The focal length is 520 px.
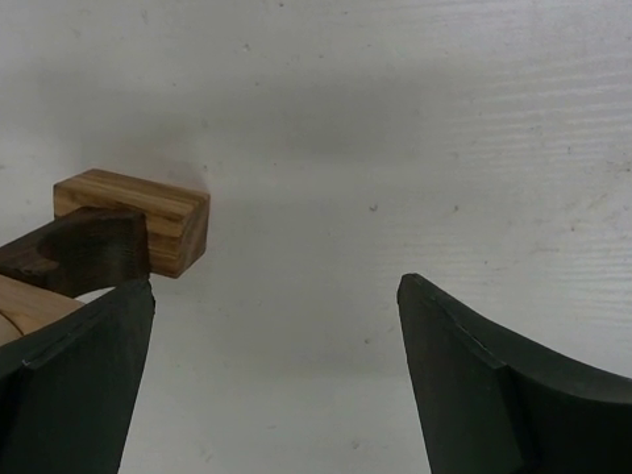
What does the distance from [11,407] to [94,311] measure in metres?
0.04

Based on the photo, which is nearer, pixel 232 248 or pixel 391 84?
pixel 391 84

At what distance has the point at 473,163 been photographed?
0.20 metres

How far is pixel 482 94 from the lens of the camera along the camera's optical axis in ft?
0.63

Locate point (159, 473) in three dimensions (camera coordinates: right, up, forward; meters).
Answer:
(-0.090, -0.136, 0.299)

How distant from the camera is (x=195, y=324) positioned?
10.05 inches

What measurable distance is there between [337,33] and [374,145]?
4.5cm

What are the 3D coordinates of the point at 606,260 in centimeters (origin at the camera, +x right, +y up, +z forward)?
(11.1, -0.9, 20.3)

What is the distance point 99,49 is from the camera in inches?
8.44

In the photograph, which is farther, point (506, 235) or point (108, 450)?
point (506, 235)

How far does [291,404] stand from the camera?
0.854ft

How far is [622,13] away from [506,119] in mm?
48

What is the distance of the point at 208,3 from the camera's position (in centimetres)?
19.9

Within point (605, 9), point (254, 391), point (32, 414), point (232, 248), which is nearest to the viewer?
point (32, 414)

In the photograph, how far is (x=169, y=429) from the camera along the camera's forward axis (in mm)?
284

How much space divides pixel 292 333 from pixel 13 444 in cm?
17.4

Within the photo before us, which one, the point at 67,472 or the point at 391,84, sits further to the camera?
the point at 391,84

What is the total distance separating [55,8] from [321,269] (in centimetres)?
16.0

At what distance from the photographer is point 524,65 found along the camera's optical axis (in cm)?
18.4

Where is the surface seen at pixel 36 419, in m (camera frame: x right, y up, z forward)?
(-0.045, -0.029, 0.082)

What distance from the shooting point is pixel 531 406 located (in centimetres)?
6.9

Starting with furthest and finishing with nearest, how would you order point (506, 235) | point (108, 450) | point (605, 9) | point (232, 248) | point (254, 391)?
point (254, 391)
point (232, 248)
point (506, 235)
point (605, 9)
point (108, 450)

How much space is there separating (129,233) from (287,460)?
15.1cm
